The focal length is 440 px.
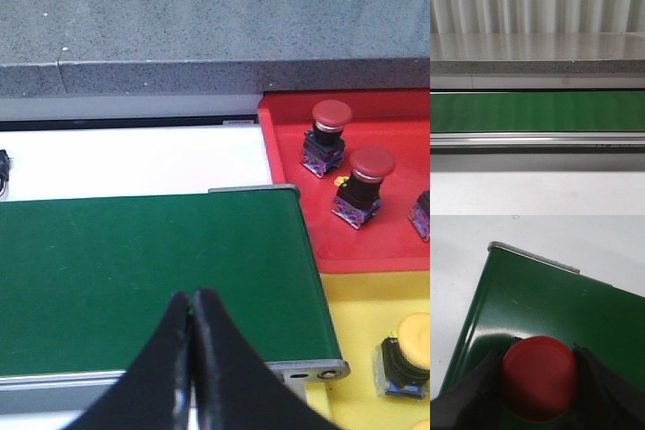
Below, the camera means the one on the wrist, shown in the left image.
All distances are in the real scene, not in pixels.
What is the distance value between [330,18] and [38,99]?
35.2cm

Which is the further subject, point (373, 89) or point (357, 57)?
point (373, 89)

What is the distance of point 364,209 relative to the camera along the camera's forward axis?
421mm

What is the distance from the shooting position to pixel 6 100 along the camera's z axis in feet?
1.64

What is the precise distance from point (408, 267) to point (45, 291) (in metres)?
0.29

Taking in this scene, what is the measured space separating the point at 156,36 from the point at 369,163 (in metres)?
0.27

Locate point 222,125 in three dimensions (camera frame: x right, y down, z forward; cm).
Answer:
(0.9, -11.1, 54.3)

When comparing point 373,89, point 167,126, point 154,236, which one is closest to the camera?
point 154,236

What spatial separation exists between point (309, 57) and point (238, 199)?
0.19 metres

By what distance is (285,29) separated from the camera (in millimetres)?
503

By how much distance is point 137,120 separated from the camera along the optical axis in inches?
21.47

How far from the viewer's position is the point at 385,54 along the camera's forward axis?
471 millimetres

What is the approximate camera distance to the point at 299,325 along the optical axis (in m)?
0.30

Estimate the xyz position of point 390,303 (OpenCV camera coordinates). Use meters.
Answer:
(0.149, 0.075, 0.390)

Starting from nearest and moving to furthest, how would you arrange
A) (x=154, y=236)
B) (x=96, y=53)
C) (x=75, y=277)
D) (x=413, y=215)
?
(x=75, y=277), (x=154, y=236), (x=413, y=215), (x=96, y=53)

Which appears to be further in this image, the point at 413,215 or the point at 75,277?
the point at 413,215

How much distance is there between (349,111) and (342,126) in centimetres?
1.6

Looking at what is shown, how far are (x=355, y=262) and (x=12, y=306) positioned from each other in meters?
0.27

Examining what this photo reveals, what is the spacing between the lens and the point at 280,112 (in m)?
0.52

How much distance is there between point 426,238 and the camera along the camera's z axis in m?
0.42

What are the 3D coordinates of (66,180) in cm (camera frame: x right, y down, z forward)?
(-16.4, -3.8, 47.9)

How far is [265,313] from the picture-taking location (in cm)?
30.9

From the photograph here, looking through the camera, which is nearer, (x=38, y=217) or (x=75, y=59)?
(x=38, y=217)
